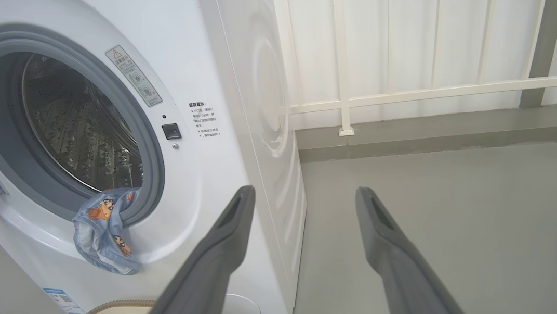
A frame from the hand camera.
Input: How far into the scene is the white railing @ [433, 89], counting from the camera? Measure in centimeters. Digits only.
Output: 113.9
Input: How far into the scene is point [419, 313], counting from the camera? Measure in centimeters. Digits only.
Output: 5.8
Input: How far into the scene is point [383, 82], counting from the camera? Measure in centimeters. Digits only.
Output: 119.9
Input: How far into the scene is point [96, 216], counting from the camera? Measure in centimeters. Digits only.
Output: 46.6
